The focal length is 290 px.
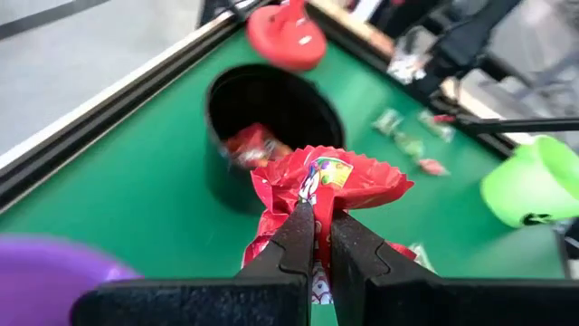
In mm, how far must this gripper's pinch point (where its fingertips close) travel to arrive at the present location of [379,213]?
336

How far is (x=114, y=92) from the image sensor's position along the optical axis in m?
0.340

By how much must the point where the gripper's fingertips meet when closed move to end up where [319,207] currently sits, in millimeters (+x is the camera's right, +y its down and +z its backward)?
(-1, -5, 13)

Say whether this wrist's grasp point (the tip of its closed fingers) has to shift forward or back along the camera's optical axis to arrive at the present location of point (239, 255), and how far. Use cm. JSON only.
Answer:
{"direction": "forward", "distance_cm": 20.6}

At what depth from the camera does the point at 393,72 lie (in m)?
0.607

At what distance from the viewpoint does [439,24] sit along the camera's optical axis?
595mm

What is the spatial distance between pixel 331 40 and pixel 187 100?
0.358 meters

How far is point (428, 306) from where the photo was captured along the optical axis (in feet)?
0.126

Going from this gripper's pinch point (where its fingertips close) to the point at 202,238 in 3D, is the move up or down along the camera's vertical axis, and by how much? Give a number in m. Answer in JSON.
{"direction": "down", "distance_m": 0.058}

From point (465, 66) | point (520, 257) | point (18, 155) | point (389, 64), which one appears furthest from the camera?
point (389, 64)

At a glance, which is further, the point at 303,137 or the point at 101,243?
the point at 303,137

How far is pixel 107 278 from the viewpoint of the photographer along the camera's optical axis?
14.7 centimetres

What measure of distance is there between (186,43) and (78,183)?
0.257 meters

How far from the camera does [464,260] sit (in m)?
0.437

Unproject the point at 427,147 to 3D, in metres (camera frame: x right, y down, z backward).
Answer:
(0.255, -0.035, -0.550)

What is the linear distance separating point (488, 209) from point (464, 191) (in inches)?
2.10

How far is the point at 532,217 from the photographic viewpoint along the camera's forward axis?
48.4 centimetres

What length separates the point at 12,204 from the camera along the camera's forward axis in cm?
26.1

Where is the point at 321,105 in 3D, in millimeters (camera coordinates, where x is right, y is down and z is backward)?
(33, -68, -330)

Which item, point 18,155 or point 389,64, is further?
point 389,64

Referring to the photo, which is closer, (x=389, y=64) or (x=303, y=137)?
(x=303, y=137)

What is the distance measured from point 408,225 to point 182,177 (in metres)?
0.321

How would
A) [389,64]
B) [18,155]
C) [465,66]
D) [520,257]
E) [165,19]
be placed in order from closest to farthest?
[18,155], [520,257], [465,66], [389,64], [165,19]

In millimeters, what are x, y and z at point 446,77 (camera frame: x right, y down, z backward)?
(306, -175, -576)

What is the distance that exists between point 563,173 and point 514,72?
1.339 ft

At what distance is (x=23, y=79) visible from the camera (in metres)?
1.179

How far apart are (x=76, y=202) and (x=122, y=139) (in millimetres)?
85
